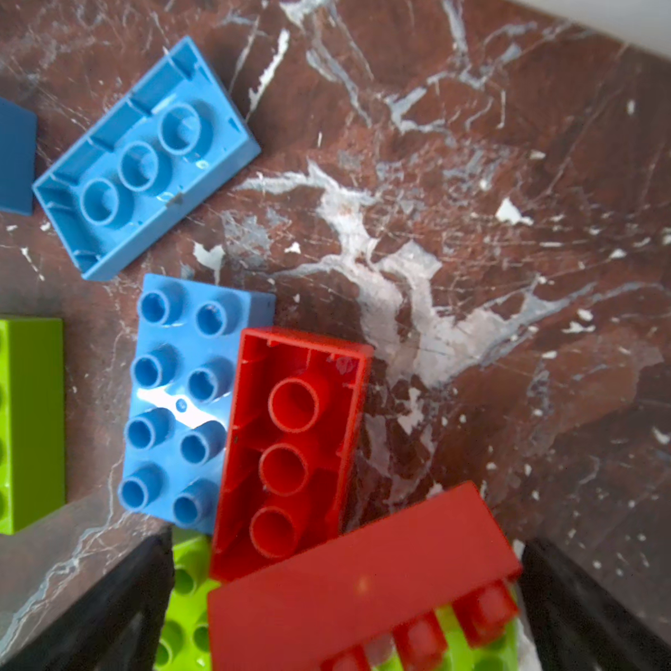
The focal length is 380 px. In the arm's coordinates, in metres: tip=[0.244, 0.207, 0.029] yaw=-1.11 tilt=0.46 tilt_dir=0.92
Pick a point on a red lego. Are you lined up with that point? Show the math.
Red lego: at (297, 618)
Spot straight below the gripper: (336, 554)
Gap right in the picture ≈ -0.004 m
Gap up in the picture ≈ 0.000 m
Picture right, in the arm's axes = (cos(yaw), sin(yaw)) = (cos(-1.11), sin(-1.11)) = (0.445, -0.896)
Picture up, in the arm's axes = (-sin(yaw), cos(yaw)) = (0.896, 0.445)
Move = gap right · picture right + gap up · picture up = -0.004 · (0.445, -0.896) + 0.000 · (0.896, 0.445) = (-0.002, 0.004) m
New position = tip + move = (0.244, 0.207) + (-0.002, 0.004) = (0.242, 0.211) m
Distance to move = √((-0.002)² + 0.004²) = 0.004 m
Lined up (within 0.02 m)? 0.004 < 0.02, so yes
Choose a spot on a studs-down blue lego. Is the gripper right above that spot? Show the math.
Studs-down blue lego: at (170, 143)
Spot straight below the gripper: (336, 554)
Gap right in the picture ≈ -0.051 m
Gap up in the picture ≈ 0.102 m
Picture right, in the arm's axes = (cos(yaw), sin(yaw)) = (cos(-1.11), sin(-1.11)) = (0.445, -0.896)
Picture up, in the arm's axes = (-sin(yaw), cos(yaw)) = (0.896, 0.445)
Move = gap right · picture right + gap up · picture up = -0.051 · (0.445, -0.896) + 0.102 · (0.896, 0.445) = (0.069, 0.091) m
New position = tip + move = (0.244, 0.207) + (0.069, 0.091) = (0.313, 0.298) m
Distance to move = √(0.069² + 0.091²) = 0.114 m
Lined up (within 0.02 m)? 0.114 ≥ 0.02, so no
